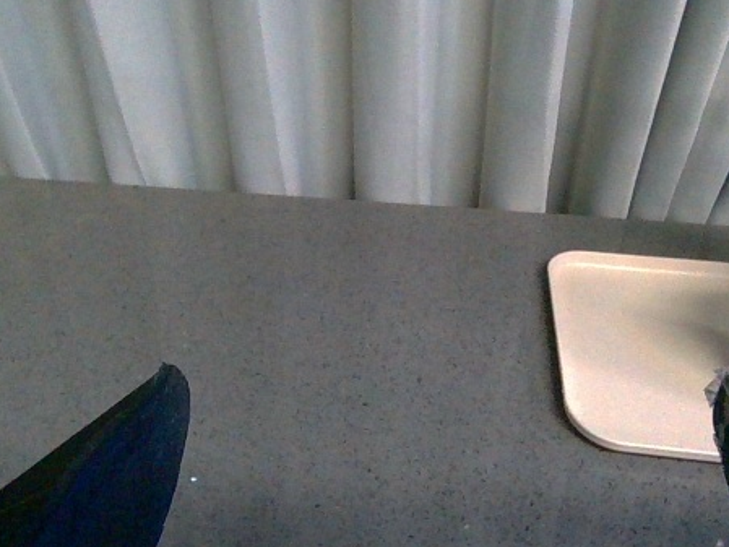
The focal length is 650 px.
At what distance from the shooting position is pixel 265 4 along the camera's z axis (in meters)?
0.572

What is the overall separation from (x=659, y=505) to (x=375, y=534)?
16.4cm

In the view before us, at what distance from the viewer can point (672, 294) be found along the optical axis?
0.536m

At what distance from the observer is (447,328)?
19.80 inches

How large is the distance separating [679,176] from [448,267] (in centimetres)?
25.3

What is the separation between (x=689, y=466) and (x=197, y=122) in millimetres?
554

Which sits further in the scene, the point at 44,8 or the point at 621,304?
the point at 44,8

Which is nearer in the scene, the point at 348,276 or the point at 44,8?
the point at 348,276

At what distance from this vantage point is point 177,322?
0.511 m

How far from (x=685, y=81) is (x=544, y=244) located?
0.622ft

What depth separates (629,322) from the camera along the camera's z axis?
0.505 metres

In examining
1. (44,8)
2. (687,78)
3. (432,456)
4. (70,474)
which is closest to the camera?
(70,474)

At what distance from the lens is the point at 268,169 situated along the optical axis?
0.677 metres

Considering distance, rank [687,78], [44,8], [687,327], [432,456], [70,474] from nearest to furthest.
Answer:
[70,474] → [432,456] → [687,327] → [687,78] → [44,8]

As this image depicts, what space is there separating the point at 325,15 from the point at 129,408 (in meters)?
0.578

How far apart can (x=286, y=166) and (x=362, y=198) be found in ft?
0.292

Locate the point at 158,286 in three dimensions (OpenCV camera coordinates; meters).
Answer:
(-0.175, 0.011, 0.556)

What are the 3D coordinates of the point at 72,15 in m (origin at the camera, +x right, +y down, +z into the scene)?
(-0.273, -0.241, 0.603)

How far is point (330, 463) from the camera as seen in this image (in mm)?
393

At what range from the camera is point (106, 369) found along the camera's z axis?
46.5 centimetres

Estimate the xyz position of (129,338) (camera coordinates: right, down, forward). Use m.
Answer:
(-0.177, 0.049, 0.496)

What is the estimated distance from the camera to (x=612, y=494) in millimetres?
373

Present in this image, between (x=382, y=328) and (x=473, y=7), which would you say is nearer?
(x=382, y=328)
